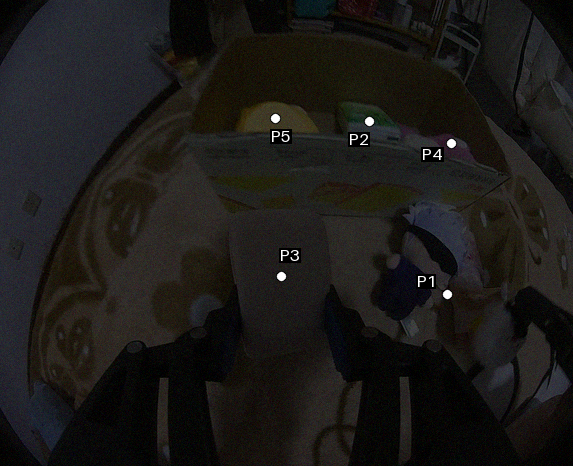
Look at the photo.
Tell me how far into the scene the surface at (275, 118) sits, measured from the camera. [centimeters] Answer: 18.1 centimetres
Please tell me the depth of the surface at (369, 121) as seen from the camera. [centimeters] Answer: 17.5 centimetres
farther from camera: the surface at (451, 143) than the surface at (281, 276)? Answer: yes
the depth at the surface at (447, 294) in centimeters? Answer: 17.6 centimetres
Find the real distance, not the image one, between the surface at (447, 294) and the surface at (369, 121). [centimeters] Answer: 18.9 centimetres
